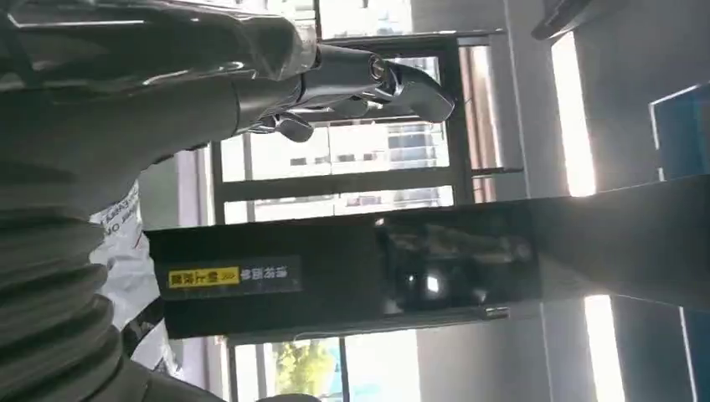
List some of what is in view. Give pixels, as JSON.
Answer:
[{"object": "post", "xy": [419, 259]}]

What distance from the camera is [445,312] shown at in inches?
19.86
